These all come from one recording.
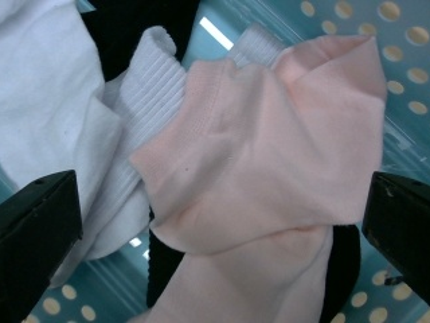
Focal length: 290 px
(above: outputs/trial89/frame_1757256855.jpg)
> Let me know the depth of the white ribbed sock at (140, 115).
14.0 cm
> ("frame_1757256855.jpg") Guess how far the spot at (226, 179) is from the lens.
13.5 cm
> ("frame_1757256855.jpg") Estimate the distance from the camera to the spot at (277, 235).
13.9 cm
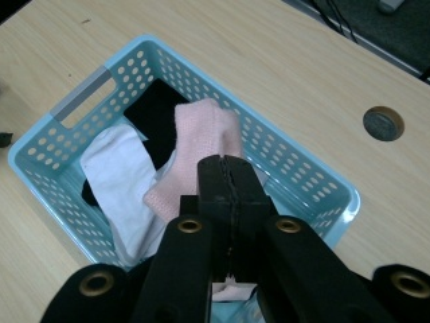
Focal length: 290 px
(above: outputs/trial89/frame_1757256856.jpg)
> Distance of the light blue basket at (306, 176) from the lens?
30.8 cm
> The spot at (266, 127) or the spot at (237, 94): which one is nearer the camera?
the spot at (266, 127)
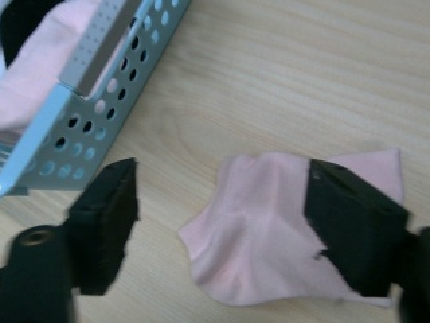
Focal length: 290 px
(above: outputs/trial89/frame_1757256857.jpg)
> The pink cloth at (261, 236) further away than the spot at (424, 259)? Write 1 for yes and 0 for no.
1
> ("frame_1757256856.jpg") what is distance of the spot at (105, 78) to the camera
32.4 cm
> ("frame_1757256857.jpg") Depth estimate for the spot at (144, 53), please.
19.5 cm
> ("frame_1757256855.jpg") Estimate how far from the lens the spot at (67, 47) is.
15.8 cm
